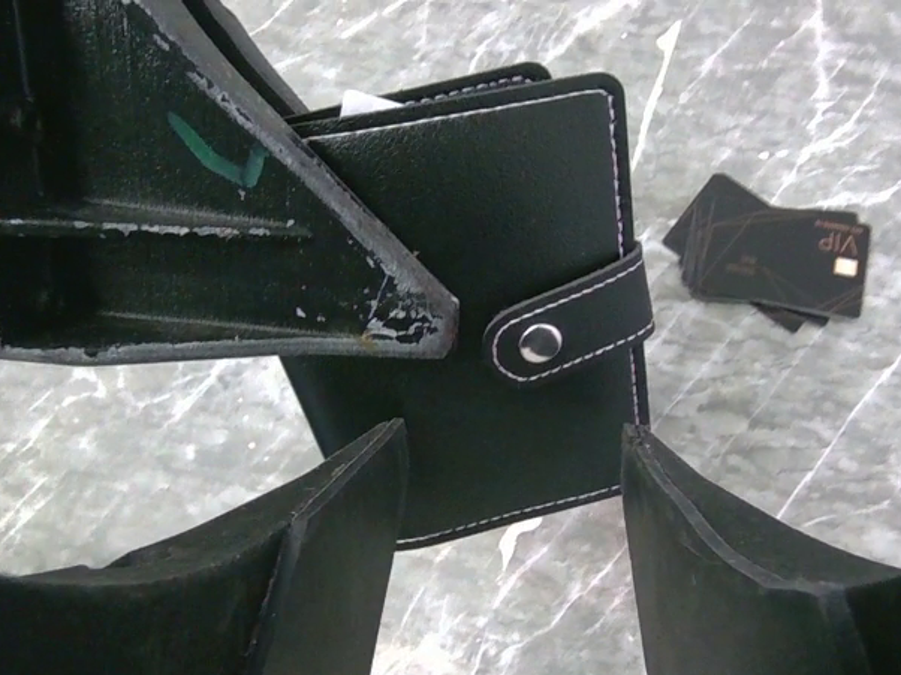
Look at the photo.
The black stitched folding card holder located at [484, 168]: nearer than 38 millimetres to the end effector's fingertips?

No.

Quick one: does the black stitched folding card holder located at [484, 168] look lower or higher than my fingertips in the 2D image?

Higher.

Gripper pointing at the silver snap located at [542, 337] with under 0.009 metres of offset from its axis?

No.

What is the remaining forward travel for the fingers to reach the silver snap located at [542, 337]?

Approximately 0.5 inches.

